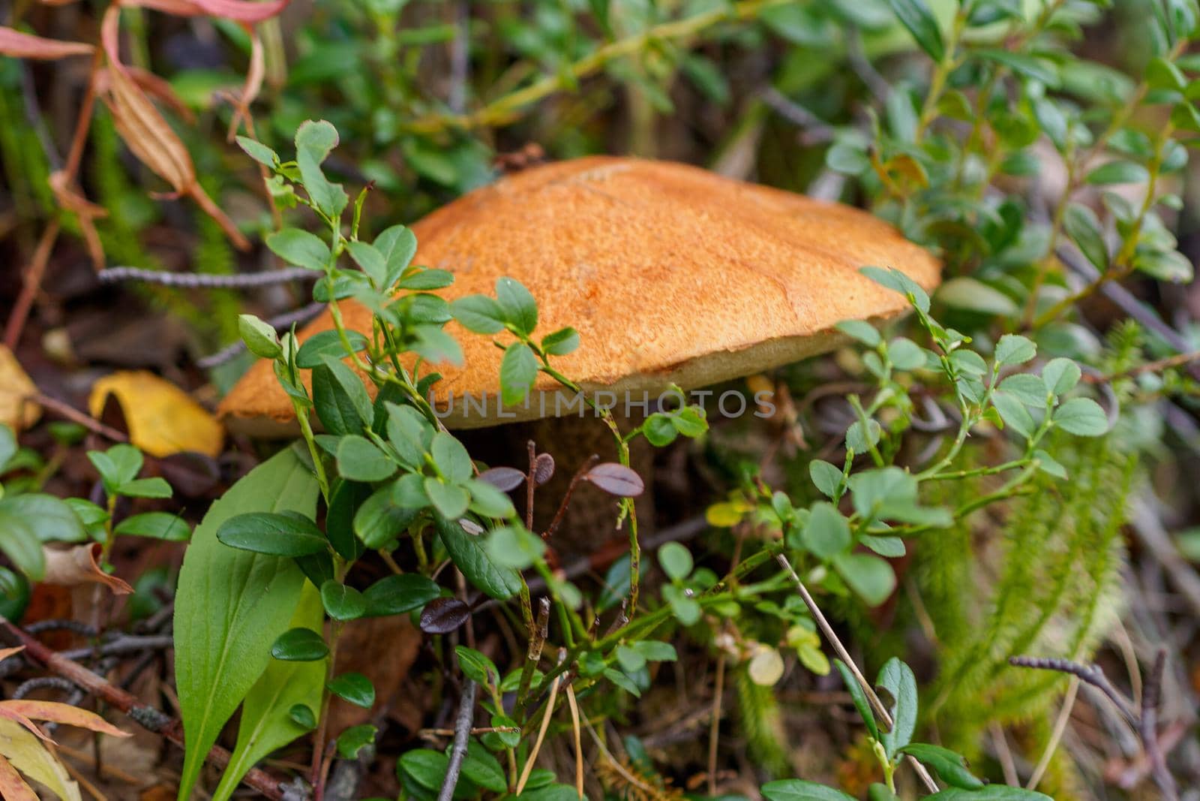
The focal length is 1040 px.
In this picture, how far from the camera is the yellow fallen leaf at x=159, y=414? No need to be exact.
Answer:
About 23 cm.
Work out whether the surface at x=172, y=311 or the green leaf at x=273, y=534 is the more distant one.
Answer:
The surface at x=172, y=311.
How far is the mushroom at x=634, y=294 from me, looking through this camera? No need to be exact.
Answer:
About 17 cm.
